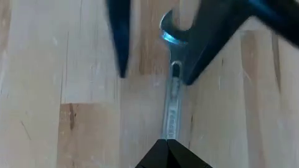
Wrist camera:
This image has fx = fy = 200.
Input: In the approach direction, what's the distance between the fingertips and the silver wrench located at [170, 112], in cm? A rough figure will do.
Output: 4 cm
